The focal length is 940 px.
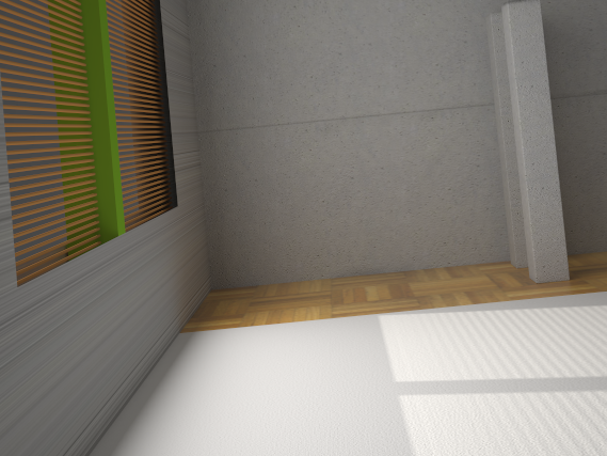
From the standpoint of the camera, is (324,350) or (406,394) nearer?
(406,394)

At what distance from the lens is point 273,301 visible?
5.97m

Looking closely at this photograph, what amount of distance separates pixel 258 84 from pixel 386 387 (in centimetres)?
321

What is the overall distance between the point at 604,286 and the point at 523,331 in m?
1.09

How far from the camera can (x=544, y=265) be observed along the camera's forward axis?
5.63 metres

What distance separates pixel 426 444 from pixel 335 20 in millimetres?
3952

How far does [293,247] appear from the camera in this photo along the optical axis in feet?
21.7

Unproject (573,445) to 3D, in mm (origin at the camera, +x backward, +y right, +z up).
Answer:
(-2966, 821, -654)

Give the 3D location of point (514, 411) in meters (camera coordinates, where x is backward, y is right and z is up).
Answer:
(-3.35, 0.73, -0.62)

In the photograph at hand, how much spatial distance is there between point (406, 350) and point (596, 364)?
888 millimetres

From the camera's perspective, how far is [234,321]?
17.9 feet

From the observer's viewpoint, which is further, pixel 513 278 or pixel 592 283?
pixel 513 278

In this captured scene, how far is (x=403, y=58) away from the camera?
647cm

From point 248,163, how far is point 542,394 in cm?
347

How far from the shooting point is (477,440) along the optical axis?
311cm

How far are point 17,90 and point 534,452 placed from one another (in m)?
1.97

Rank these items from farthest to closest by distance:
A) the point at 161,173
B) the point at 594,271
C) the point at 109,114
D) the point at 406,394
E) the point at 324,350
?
the point at 161,173 > the point at 594,271 > the point at 324,350 > the point at 109,114 > the point at 406,394

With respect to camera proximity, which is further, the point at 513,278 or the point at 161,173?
the point at 161,173

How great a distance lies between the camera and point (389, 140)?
21.4 feet

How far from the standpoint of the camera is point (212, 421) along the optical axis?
362 cm

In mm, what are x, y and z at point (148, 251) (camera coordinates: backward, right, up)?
(-4616, -740, -107)

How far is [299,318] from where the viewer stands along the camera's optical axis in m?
5.35

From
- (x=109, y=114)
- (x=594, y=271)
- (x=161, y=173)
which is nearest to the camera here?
(x=109, y=114)
